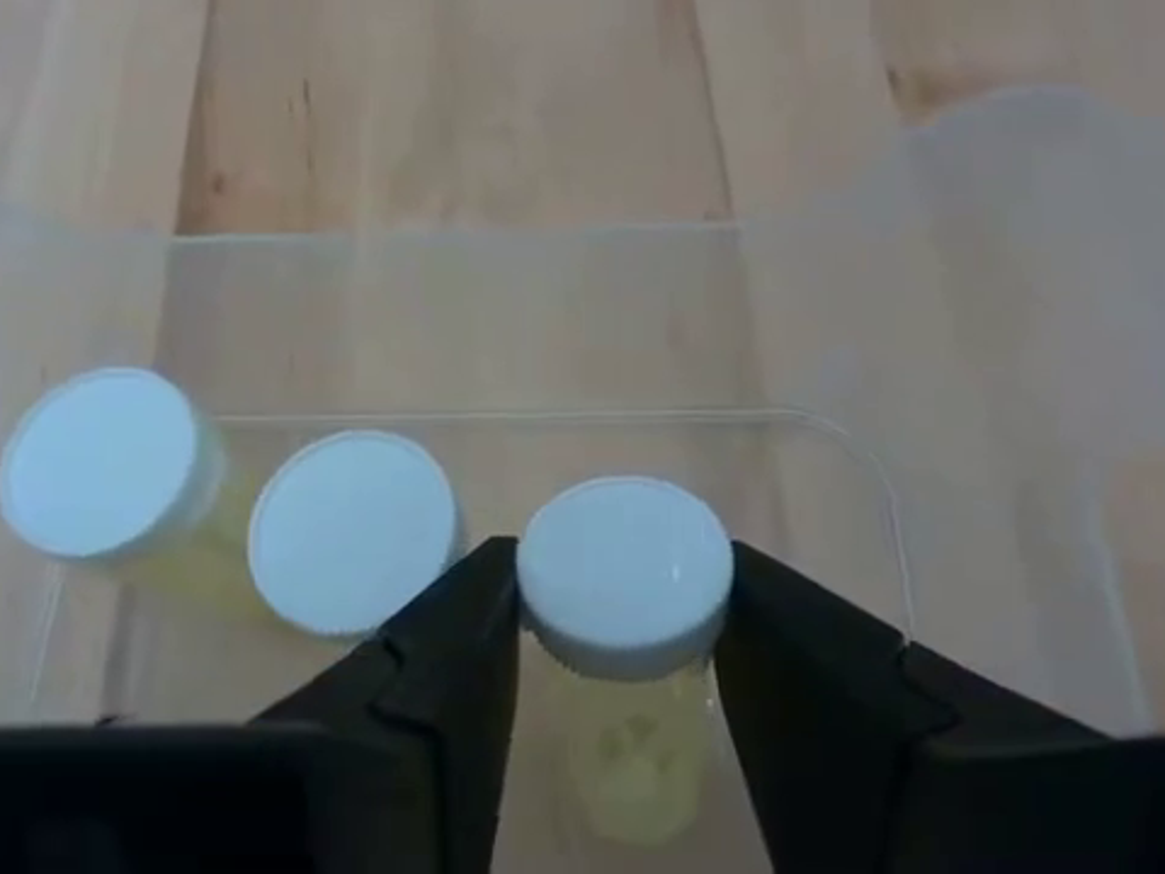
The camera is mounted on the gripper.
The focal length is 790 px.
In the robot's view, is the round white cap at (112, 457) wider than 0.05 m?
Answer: Nope
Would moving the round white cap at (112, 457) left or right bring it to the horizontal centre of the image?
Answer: right
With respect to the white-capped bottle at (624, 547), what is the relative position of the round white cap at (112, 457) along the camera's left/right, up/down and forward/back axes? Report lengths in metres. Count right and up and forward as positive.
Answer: -0.066, 0.011, 0.005
